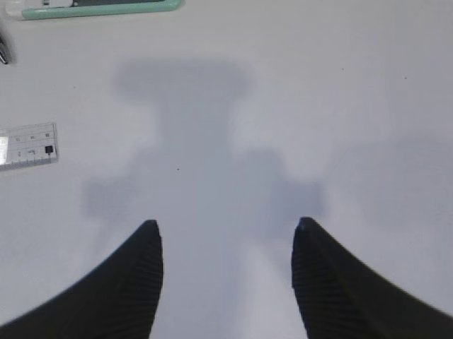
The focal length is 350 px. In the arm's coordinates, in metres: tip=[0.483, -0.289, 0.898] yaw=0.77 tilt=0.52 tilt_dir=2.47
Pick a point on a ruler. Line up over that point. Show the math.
Ruler: at (27, 146)
Spot straight below the gripper: (234, 208)
Error right in the image ~ -0.147 m
Error up in the image ~ 0.044 m
Image right, in the arm's axes = (cos(yaw), sin(yaw)) = (cos(0.77), sin(0.77)) = (0.718, 0.696)
Image up, in the arm's axes = (-sin(yaw), cos(yaw)) = (-0.696, 0.718)
Move = error right * image right + error up * image up = -0.147 * (0.718, 0.696) + 0.044 * (-0.696, 0.718) = (-0.136, -0.071) m
Goal = tip + move = (0.483, -0.289) + (-0.136, -0.071) = (0.347, -0.360) m
Length of the move = sqrt((-0.136)**2 + (-0.071)**2) = 0.153 m
Already lined up (within 0.02 m)? 0.153 >= 0.02, so no
